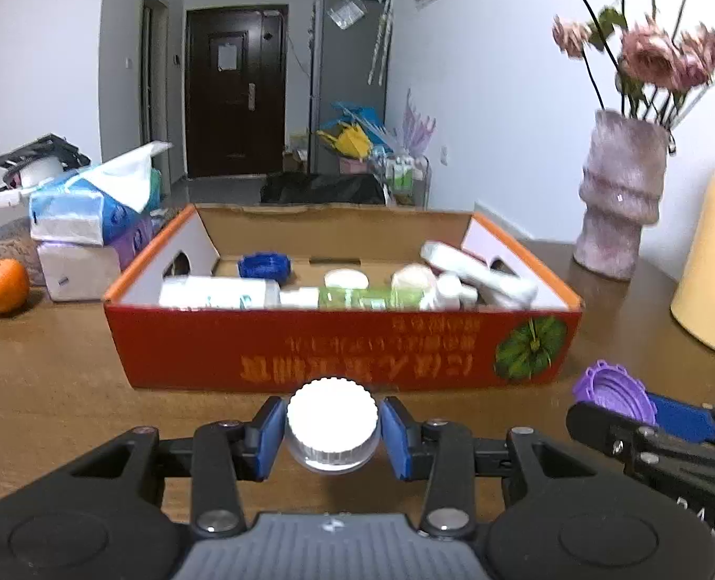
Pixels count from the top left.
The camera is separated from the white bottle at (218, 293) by 25.2 cm.
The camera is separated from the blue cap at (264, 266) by 39.1 cm.
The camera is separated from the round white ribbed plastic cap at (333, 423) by 13.8 cm.
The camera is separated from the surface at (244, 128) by 415.8 cm.
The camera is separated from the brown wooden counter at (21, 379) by 22.5 cm.
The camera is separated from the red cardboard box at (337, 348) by 23.7 cm.
